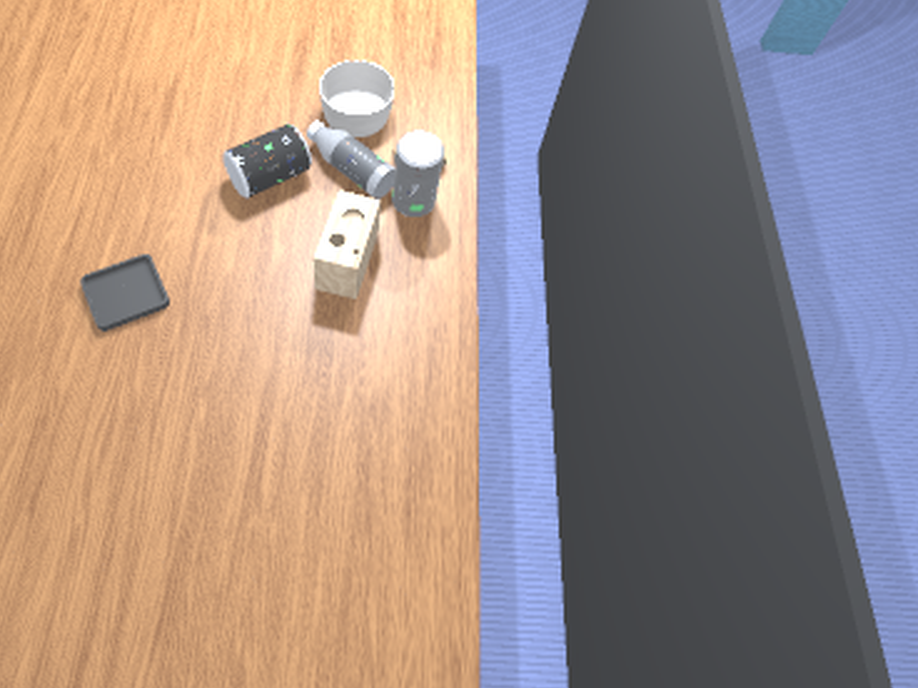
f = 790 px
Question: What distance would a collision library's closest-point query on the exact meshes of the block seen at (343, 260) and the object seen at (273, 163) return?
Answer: approx. 9.1 cm

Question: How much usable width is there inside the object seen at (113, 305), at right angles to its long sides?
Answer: approx. 8.0 cm

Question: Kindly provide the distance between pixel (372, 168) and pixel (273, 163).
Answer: approx. 14.3 cm

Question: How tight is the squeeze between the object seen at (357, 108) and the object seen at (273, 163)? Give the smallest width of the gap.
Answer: approx. 7.0 cm

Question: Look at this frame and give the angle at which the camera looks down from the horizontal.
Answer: approx. 62°

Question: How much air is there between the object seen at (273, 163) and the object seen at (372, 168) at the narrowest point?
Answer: approx. 2.4 cm

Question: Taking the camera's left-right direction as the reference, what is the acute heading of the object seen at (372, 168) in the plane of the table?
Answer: approx. 40°

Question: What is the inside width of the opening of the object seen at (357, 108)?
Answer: approx. 11.3 cm

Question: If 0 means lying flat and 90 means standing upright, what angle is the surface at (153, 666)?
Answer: approx. 0°

